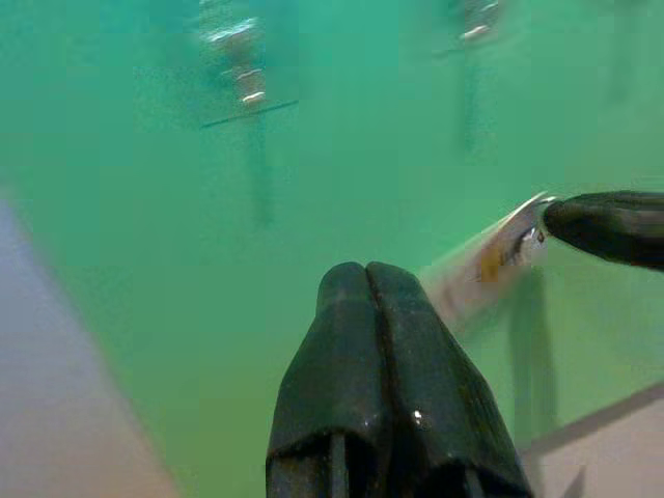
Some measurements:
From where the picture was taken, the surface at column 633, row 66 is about 19.4 centimeters away.
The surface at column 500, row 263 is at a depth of 21.3 centimeters.
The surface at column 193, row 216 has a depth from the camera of 16.7 centimeters.
